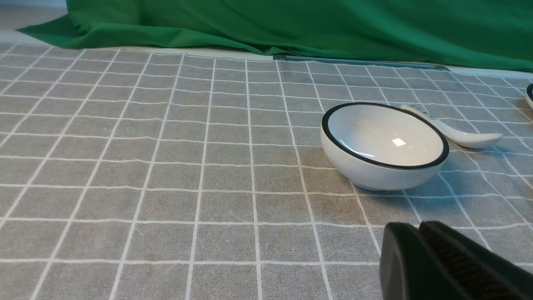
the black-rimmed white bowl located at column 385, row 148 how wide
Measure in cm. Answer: About 10.9 cm, judging by the image.
